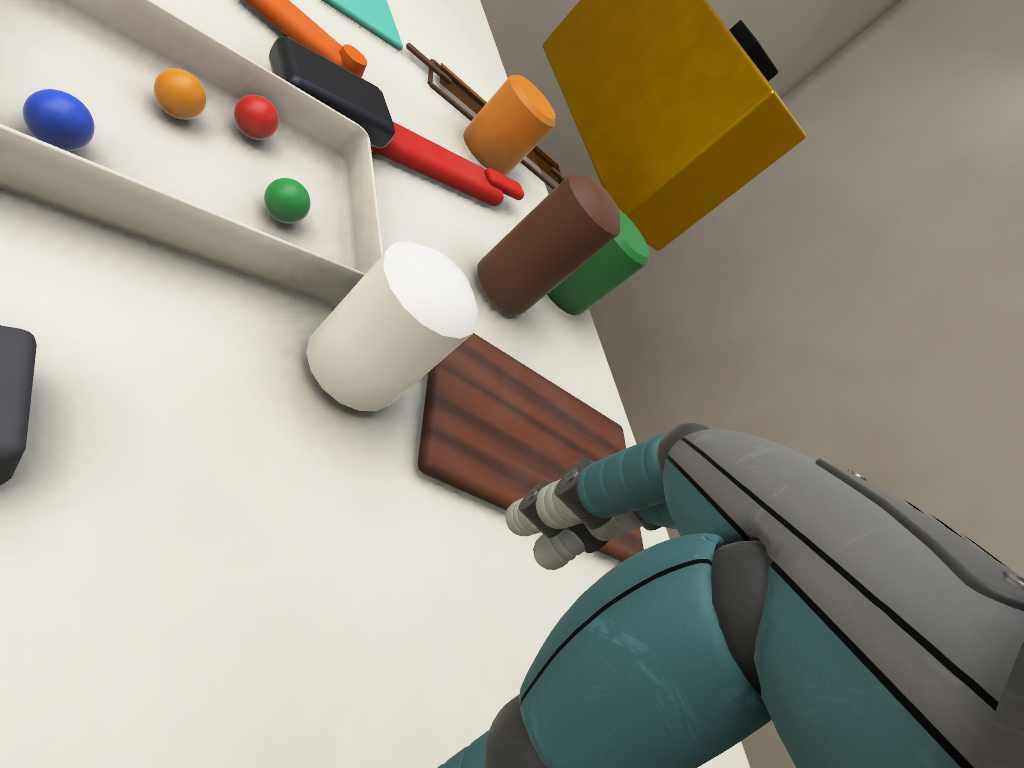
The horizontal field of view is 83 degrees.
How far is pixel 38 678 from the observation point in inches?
6.97

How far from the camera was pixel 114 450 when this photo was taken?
22.5cm

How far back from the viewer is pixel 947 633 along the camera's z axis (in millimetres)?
51

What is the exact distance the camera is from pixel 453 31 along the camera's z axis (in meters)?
0.773

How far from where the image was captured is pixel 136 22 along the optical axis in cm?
33.0

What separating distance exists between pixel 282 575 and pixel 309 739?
0.206 feet

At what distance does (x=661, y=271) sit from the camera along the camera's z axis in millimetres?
1973

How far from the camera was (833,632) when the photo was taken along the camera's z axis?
0.058 m

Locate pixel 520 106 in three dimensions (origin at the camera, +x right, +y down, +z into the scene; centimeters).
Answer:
(0.8, -27.3, 56.8)

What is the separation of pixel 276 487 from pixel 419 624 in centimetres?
9.4

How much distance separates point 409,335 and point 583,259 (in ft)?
0.705

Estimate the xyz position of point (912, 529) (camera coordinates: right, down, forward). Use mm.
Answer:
(45, 16, 65)

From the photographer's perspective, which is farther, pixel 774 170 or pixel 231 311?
pixel 774 170

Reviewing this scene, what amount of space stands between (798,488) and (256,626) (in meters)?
0.220

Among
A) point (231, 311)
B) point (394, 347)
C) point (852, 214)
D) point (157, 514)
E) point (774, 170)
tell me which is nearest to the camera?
point (157, 514)

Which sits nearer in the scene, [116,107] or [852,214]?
[116,107]

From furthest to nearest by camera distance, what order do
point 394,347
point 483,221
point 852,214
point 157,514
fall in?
point 852,214
point 483,221
point 394,347
point 157,514

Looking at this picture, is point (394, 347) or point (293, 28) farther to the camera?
point (293, 28)

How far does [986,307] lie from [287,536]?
1584mm

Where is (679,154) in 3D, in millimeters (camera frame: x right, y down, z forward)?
(247, -338, 851)

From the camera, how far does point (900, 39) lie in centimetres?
157.8

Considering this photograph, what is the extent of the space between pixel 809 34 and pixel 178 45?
1.834 metres

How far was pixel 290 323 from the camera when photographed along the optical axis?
0.318m
